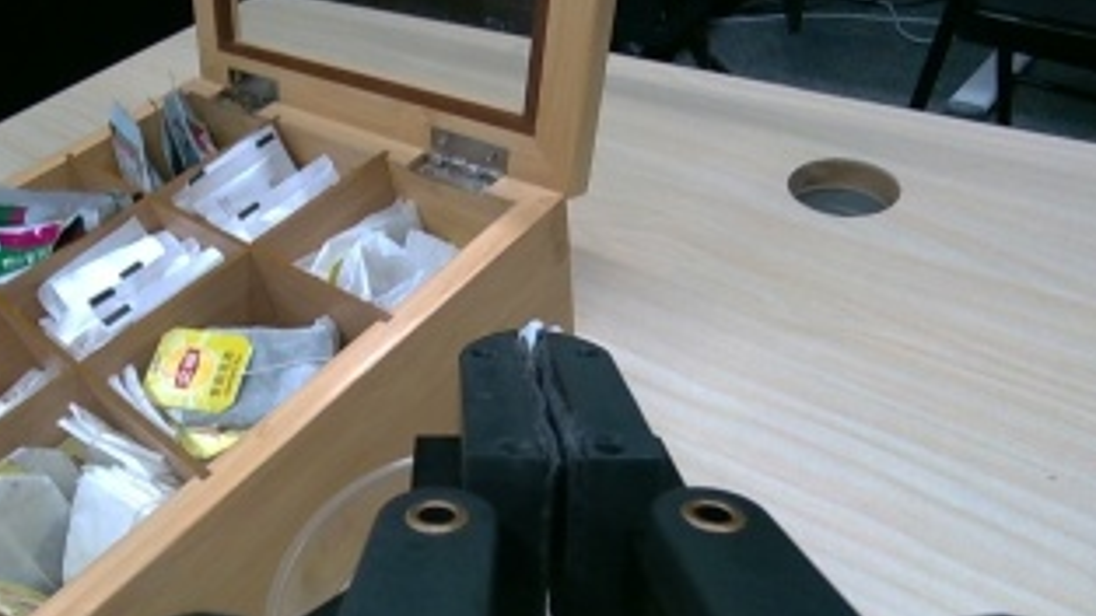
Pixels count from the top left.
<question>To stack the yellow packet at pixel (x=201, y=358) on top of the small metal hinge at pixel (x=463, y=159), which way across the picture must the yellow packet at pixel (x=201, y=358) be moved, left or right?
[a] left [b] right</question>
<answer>b</answer>
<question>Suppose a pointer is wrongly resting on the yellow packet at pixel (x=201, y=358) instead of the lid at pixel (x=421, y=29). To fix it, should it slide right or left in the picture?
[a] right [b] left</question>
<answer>a</answer>
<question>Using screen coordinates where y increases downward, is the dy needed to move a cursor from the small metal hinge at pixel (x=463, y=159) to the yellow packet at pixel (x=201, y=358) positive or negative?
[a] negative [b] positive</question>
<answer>b</answer>
